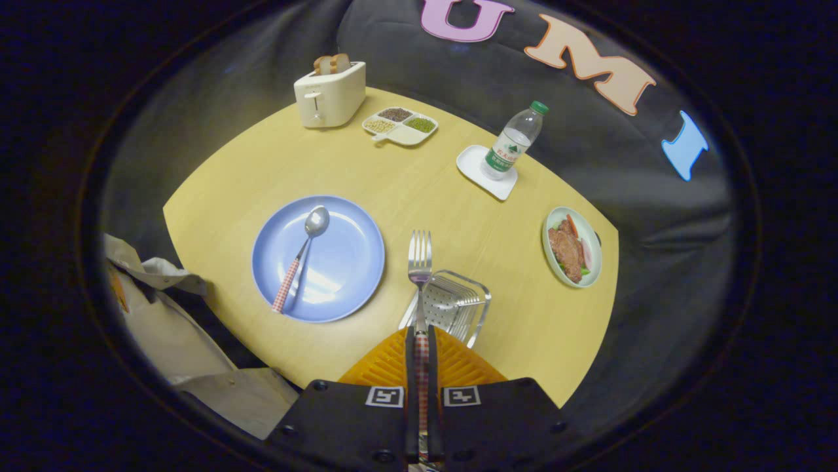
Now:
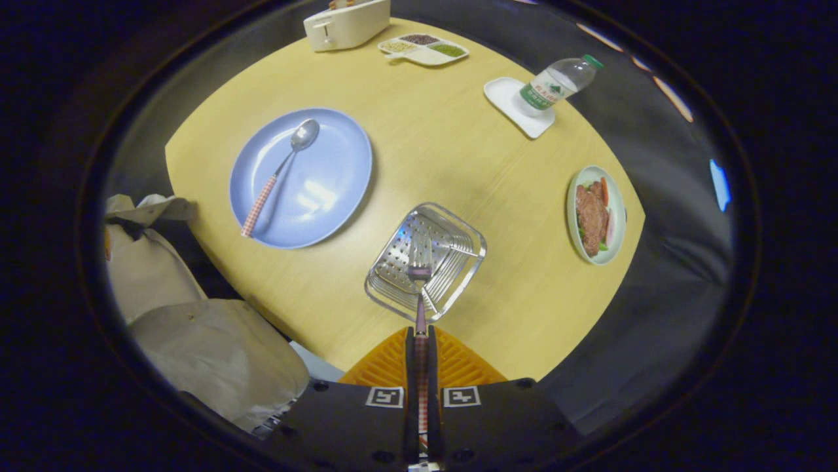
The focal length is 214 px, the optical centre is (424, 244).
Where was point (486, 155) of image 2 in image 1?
[469, 225]
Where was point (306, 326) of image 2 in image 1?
hidden
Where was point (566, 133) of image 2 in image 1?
[529, 186]
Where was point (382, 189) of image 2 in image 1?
[393, 268]
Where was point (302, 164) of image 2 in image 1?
[320, 250]
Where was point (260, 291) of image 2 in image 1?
[291, 363]
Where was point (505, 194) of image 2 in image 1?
[492, 253]
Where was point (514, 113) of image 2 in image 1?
[484, 180]
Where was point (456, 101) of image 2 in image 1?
[436, 182]
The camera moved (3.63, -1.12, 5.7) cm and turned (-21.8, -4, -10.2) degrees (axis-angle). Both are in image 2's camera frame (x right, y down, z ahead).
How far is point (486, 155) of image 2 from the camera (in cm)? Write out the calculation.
In image 1: (469, 225)
Lens distortion: too large to triangulate
Depth by eye ≈ 28.5 cm
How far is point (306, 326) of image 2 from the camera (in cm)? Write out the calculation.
In image 1: hidden, so can't triangulate
Depth by eye ≈ 26.8 cm
